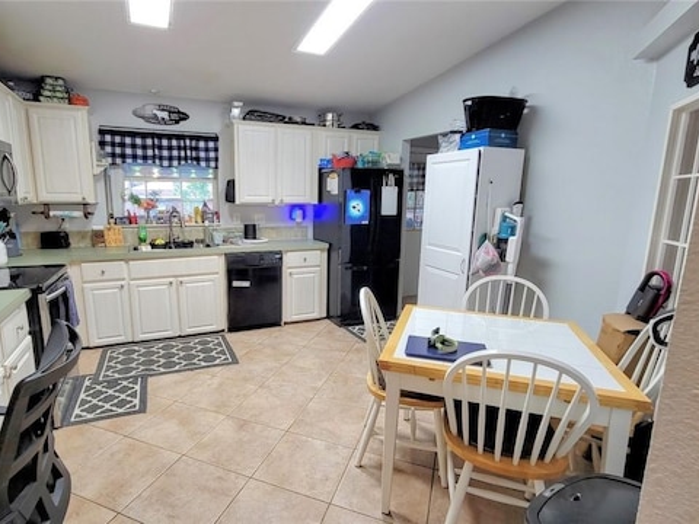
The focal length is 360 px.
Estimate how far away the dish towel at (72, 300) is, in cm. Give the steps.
Endpoints: (68, 278), (76, 327)
Real size ~ 36.0 cm
Size in pixels = sqrt((76 - 68)**2 + (327 - 278)**2) = 50 px
Distance from the camera = focal length * real size / size in pixels = 360 * 36.0 / 50 = 259.2 cm
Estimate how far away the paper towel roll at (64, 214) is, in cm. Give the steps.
Endpoints: (50, 214), (83, 214)
Real size ~ 31.7 cm
Size in pixels = 83 - 50 = 33 px
Distance from the camera = focal length * real size / size in pixels = 360 * 31.7 / 33 = 345.8 cm
